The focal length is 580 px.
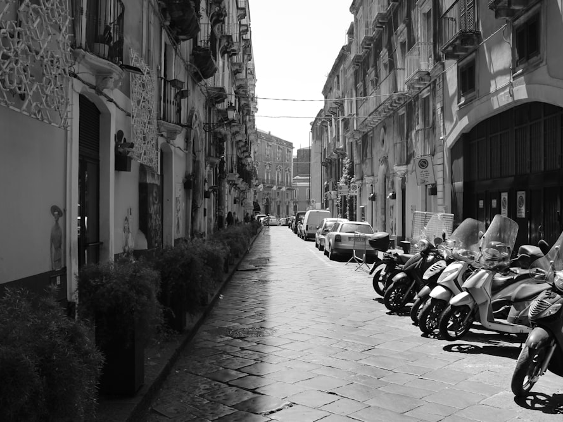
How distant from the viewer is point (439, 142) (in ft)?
61.5

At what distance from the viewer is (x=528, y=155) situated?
13337mm

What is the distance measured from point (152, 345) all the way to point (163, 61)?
9.53 meters

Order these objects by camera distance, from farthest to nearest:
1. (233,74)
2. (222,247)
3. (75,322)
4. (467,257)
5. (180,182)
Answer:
1. (233,74)
2. (180,182)
3. (222,247)
4. (467,257)
5. (75,322)

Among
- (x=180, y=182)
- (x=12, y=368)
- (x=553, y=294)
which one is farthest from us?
(x=180, y=182)

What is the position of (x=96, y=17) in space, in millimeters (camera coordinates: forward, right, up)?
(7997, -2575, 2699)

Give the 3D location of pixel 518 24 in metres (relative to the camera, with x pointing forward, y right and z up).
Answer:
(13.15, 5.38, 4.22)

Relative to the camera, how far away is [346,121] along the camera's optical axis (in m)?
41.1

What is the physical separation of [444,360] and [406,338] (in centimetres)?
115

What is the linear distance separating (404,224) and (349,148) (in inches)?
650

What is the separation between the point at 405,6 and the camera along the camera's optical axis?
2318 centimetres

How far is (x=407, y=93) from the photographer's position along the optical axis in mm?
22335

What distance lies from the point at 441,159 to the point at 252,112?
38.1m

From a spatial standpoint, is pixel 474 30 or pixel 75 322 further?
pixel 474 30

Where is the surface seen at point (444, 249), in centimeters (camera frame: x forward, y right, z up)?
(783, 220, -52)

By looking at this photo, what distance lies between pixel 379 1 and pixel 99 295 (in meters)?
25.7

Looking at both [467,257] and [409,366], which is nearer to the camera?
[409,366]

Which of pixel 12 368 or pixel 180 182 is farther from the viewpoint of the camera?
pixel 180 182

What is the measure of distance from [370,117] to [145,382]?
25169 millimetres

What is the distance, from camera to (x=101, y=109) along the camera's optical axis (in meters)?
8.72

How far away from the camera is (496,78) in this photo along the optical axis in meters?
14.4

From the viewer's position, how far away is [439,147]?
18760mm

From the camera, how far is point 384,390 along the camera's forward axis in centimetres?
508
